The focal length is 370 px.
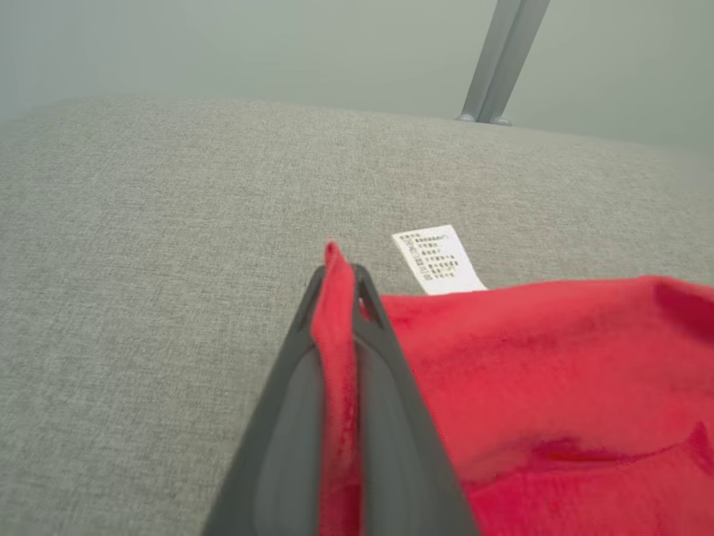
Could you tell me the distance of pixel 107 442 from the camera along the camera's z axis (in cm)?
12.1

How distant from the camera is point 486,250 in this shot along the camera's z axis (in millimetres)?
202

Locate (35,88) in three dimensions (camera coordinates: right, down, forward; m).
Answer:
(-0.549, -0.307, 0.553)

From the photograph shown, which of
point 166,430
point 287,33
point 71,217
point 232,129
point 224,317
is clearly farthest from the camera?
point 287,33

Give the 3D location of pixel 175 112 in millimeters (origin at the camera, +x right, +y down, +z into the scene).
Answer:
(-148, -128, 281)

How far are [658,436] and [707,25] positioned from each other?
0.68 meters

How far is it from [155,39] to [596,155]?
59.6cm

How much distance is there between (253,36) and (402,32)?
21.8 centimetres

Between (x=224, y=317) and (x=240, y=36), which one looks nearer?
(x=224, y=317)

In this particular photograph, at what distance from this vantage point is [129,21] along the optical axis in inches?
19.17

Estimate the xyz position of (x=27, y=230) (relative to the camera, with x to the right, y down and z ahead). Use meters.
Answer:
(-0.179, -0.020, 0.180)

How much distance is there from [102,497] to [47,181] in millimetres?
196

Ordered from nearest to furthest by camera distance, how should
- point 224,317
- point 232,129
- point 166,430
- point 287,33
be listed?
1. point 166,430
2. point 224,317
3. point 232,129
4. point 287,33

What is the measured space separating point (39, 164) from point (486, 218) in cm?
29.1

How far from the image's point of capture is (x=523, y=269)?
0.643 ft

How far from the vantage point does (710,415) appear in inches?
5.45

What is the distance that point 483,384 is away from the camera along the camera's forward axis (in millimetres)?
130

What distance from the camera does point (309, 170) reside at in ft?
0.77

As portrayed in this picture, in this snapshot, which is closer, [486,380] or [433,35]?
[486,380]

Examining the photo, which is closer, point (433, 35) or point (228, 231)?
point (228, 231)

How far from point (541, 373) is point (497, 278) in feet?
0.21

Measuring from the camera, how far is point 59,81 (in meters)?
0.55

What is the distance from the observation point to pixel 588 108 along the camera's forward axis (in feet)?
2.01
